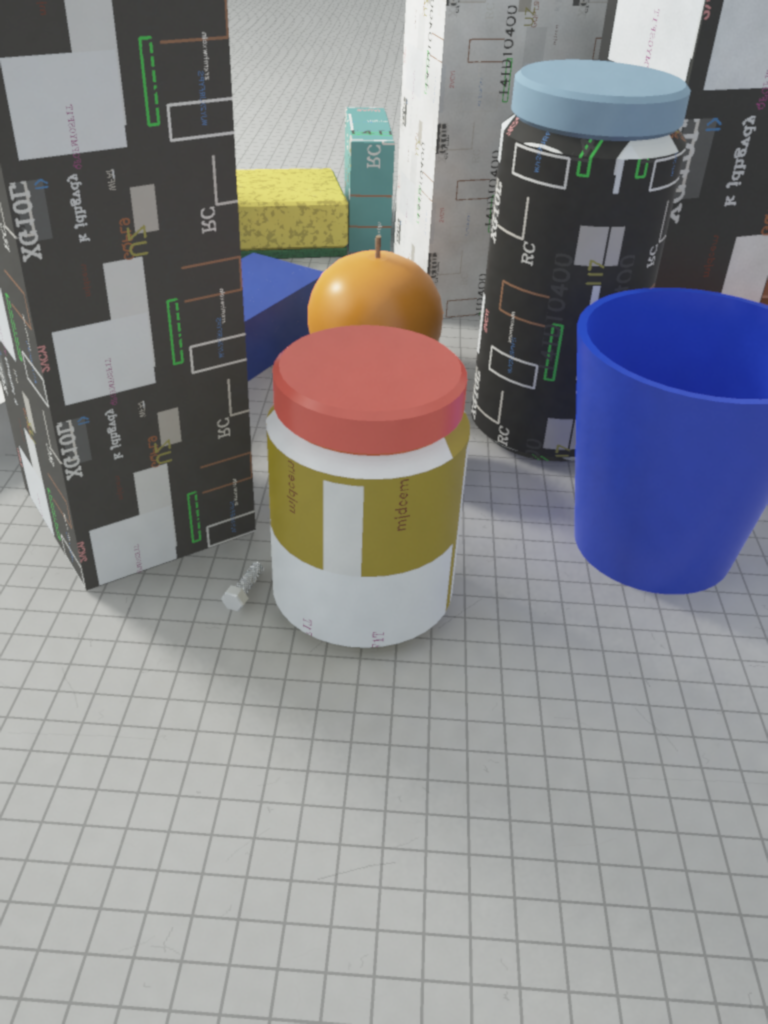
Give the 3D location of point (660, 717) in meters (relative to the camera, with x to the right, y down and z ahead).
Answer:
(0.089, 0.066, 0.298)

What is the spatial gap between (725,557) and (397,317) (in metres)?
0.182

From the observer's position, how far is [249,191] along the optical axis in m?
0.587

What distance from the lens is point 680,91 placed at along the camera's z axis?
0.335 metres

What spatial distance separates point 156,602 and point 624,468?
171 millimetres

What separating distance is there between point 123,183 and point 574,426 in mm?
214

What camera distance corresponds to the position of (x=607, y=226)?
13.66 inches

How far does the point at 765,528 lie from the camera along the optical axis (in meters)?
0.382

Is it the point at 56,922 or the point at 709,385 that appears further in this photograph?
the point at 709,385

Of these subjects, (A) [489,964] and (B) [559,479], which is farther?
(B) [559,479]

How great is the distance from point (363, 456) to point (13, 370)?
138mm

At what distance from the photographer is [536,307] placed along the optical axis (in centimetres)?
37.1

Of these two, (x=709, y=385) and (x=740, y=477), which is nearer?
(x=740, y=477)

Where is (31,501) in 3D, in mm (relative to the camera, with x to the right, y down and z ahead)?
(-143, -4, 377)

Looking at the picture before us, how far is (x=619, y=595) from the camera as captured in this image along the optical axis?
1.132 feet

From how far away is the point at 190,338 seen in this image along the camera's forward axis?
0.304 metres

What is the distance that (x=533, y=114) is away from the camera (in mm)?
340
